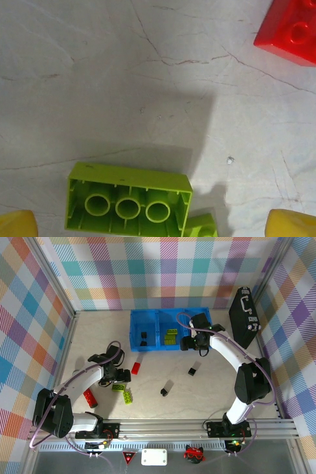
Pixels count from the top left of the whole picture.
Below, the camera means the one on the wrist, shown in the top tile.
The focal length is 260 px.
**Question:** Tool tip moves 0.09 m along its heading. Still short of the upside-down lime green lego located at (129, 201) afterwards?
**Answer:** No

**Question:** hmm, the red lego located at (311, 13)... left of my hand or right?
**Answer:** Right

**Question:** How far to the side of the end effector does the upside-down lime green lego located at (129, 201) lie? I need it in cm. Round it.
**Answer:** Left by 1 cm

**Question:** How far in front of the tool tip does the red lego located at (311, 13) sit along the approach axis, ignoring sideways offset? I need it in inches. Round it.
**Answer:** ~2 in

